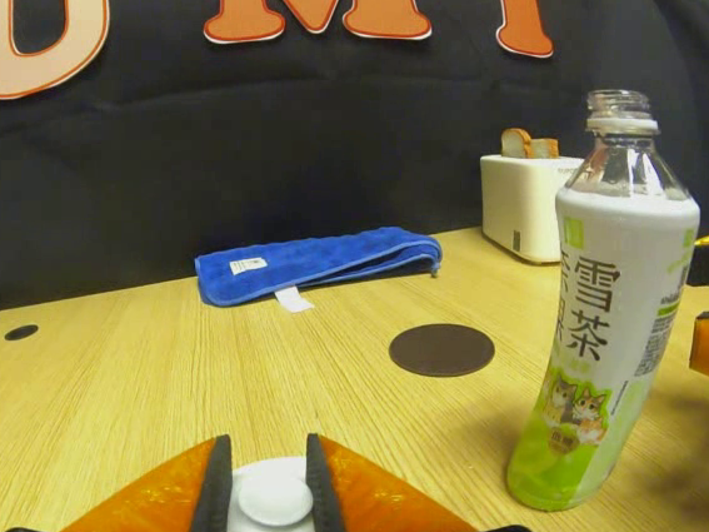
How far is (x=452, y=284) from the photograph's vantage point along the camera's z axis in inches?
20.58

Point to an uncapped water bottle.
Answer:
(605,346)

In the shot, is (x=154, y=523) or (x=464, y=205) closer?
(x=154, y=523)

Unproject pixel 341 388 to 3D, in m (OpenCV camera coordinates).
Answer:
(-0.007, 0.115, 0.319)

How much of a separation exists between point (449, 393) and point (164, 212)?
19.45 inches

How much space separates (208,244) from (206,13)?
41.8 cm

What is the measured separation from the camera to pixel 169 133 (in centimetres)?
50.9

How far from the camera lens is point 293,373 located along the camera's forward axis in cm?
34.7

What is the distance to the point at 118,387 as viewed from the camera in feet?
1.037

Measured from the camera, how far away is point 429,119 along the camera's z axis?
611mm

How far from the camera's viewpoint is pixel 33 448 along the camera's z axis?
8.22 inches

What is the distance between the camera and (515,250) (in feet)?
1.914

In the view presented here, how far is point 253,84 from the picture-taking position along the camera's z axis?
51.6 centimetres

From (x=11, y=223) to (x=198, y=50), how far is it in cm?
43.0

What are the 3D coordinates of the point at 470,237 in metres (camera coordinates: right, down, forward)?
(0.218, -0.060, 0.723)

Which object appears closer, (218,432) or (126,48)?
(218,432)

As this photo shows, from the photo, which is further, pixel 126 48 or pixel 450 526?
pixel 126 48

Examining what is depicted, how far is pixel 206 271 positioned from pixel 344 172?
0.913ft
